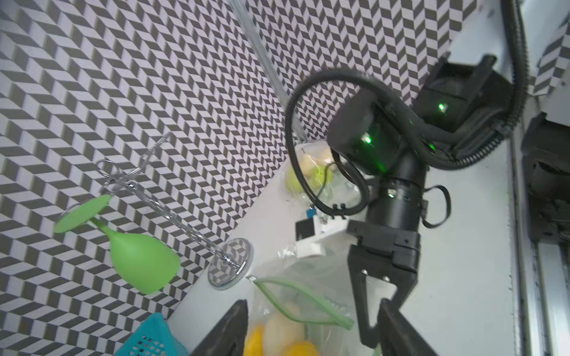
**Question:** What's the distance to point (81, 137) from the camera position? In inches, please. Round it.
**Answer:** Its depth is about 16 in.

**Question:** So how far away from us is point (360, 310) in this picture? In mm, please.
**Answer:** Close to 198 mm.

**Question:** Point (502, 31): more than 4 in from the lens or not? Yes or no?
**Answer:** Yes.

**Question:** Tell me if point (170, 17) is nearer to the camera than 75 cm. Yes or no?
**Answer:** Yes.

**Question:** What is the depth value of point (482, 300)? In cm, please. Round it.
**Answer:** 29 cm from the camera.

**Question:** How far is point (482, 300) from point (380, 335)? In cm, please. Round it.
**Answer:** Around 33 cm.

